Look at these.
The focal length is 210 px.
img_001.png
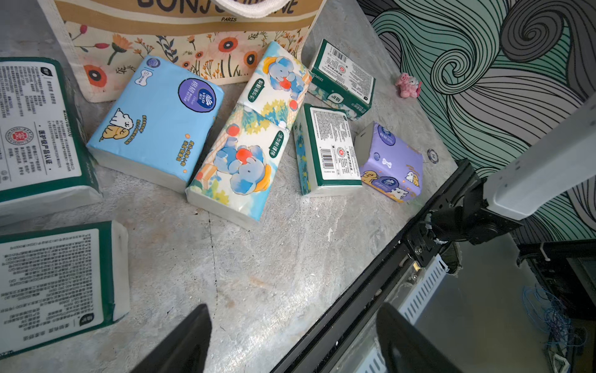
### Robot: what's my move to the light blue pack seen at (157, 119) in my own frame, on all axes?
6.3 inches to the left, 1.9 inches up and 7.5 inches forward in the gripper frame.

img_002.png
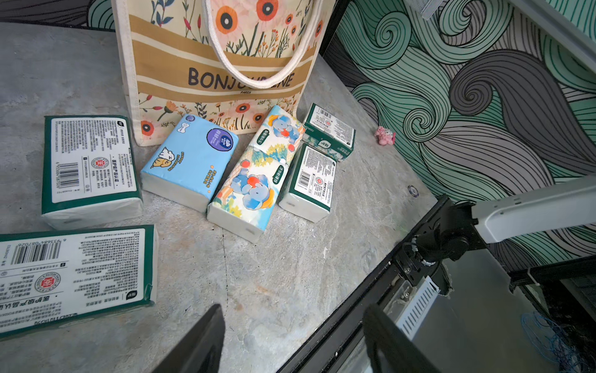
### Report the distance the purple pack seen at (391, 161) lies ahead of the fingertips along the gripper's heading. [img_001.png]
About 12.3 inches.

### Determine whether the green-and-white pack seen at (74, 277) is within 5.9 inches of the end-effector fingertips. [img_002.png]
No.

